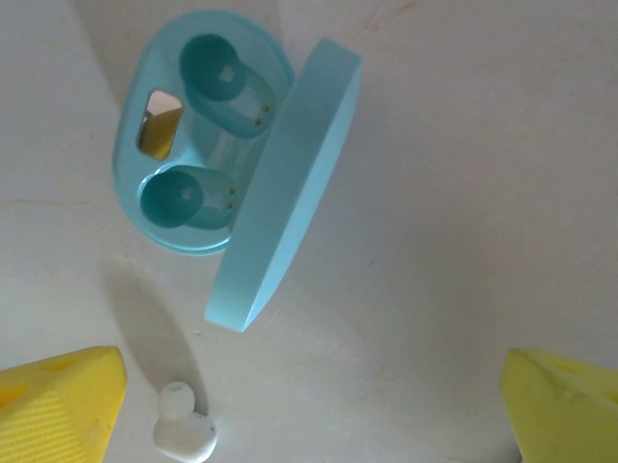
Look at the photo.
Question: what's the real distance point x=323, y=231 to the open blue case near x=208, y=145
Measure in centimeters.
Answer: About 4.4 centimeters

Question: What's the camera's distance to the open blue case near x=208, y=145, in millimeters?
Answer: About 84 millimeters

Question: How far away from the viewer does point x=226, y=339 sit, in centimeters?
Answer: About 12.5 centimeters

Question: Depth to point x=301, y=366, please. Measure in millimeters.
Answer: About 127 millimeters

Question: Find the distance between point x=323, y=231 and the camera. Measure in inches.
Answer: About 4.4 inches

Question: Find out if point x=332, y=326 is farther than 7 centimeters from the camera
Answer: Yes

